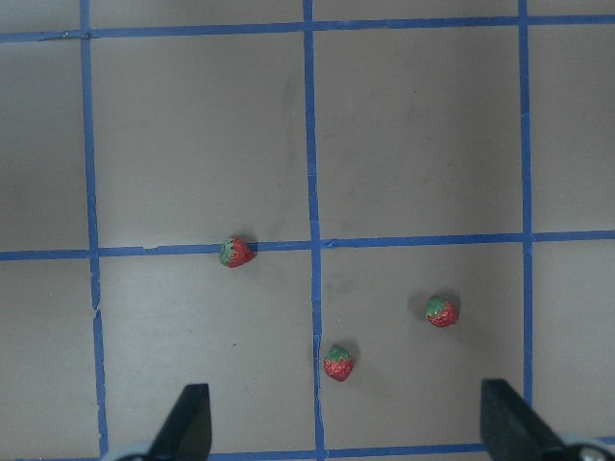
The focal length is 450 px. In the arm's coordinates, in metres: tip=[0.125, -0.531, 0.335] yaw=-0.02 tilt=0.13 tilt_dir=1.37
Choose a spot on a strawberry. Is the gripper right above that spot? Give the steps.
Strawberry: at (338, 360)
Where the gripper would land: (317, 290)
Offset right in the picture ≈ 0.020 m
Offset up in the picture ≈ -0.074 m
Picture right, in the arm's axes = (cos(yaw), sin(yaw)) = (cos(-0.02), sin(-0.02)) = (1.000, -0.020)
Picture up, in the arm's axes = (-sin(yaw), cos(yaw)) = (0.020, 1.000)
Move = offset right · picture right + offset up · picture up = 0.020 · (1.000, -0.020) + (-0.074) · (0.020, 1.000) = (0.019, -0.074) m
New position = tip + move = (0.125, -0.531) + (0.019, -0.074) = (0.144, -0.605) m
Distance to move = √(0.019² + (-0.074)²) = 0.076 m
Lined up (within 0.02 m)? 0.076 ≥ 0.02, so no
